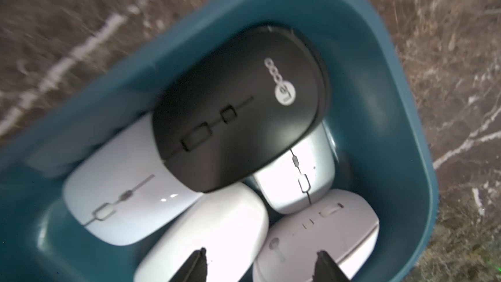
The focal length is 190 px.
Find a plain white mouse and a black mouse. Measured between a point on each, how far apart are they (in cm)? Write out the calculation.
Plain white mouse: pixel (216, 233), depth ~ 12.4 cm
Black mouse: pixel (240, 113), depth ~ 9.1 cm
Gap across the image ~ 6.8 cm
Depth gap = 12.4 - 9.1 = 3.3 cm
Distance = sqrt(gap across the image**2 + depth gap**2) = sqrt(6.8**2 + 3.3**2) = 7.6 cm
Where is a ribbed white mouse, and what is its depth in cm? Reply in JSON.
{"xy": [334, 227], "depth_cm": 12.7}
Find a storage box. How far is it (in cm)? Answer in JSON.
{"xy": [378, 104], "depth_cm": 10.1}
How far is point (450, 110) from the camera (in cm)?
17.7
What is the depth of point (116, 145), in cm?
11.1
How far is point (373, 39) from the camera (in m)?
0.082
